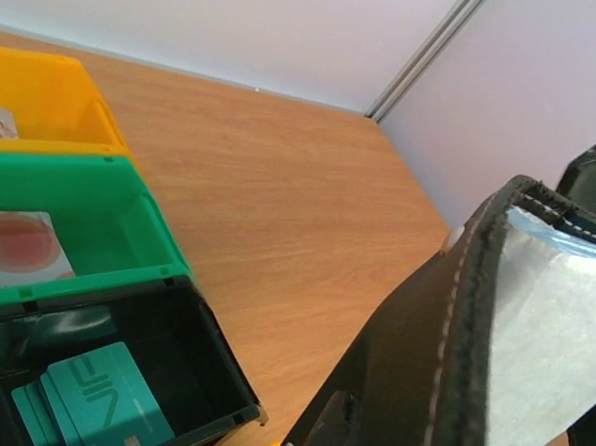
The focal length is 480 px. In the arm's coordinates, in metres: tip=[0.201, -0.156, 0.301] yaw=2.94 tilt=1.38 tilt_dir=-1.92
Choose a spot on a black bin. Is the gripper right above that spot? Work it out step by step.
Black bin: at (165, 322)
Spot straight below the gripper: below the picture
Error right in the picture ≈ -0.008 m
Error up in the picture ≈ 0.207 m
Picture right, in the arm's axes = (cos(yaw), sin(yaw)) = (cos(2.94), sin(2.94)) = (-0.980, 0.200)
Picture up, in the arm's axes = (-sin(yaw), cos(yaw)) = (-0.200, -0.980)
Move = error right × picture right + error up × picture up = -0.008 × (-0.980, 0.200) + 0.207 × (-0.200, -0.980) = (-0.034, -0.204) m
Goal = tip + move = (0.201, -0.156) + (-0.034, -0.204) = (0.167, -0.360) m
Distance to move = √((-0.034)² + (-0.204)²) = 0.207 m
Lined up (within 0.02 m)? 0.207 ≥ 0.02, so no
